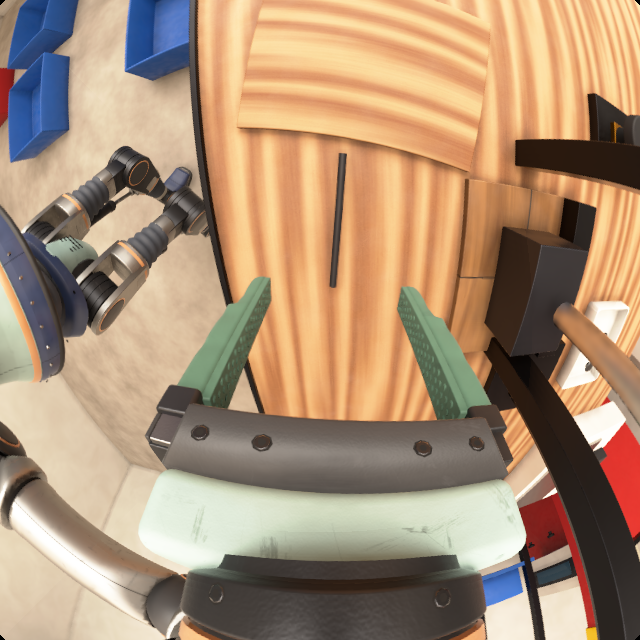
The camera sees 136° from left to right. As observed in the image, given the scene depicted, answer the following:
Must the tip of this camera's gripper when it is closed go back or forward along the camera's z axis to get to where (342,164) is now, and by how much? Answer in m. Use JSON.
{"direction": "forward", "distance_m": 0.119}

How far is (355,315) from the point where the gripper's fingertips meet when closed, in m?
0.242

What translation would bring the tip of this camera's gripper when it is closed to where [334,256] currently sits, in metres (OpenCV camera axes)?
(0.009, -0.067, 0.181)

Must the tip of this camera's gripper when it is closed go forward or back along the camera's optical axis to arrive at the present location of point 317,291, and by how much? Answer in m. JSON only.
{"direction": "forward", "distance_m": 0.220}

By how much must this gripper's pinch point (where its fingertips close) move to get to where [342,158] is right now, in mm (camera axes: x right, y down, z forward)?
(17, -175, 115)

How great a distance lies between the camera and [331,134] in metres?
0.267

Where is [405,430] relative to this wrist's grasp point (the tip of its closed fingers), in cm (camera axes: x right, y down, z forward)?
(1.1, 4.4, -10.8)

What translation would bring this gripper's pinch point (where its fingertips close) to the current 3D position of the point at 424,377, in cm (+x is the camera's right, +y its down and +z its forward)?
(3.7, 4.3, -5.4)

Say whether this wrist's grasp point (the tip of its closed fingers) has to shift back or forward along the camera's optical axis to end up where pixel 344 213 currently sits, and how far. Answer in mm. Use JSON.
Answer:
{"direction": "forward", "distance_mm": 160}

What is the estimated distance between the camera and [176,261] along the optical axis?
122.4 centimetres

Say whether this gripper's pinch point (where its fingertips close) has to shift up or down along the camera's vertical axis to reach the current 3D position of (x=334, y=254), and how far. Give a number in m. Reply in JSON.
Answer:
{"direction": "up", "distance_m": 0.069}

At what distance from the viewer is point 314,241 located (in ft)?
1.144

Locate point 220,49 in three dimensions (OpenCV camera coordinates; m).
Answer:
(-0.129, -0.349, 0.206)

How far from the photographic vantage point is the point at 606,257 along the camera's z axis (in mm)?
309

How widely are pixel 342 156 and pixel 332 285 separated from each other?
0.172 meters

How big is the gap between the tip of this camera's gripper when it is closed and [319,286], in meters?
0.218

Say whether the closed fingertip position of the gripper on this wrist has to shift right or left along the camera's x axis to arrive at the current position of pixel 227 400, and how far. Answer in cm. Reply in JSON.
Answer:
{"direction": "left", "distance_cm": 4.4}

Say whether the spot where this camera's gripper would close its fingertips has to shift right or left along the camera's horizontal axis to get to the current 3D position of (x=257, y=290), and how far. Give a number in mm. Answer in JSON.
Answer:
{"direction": "left", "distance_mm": 44}
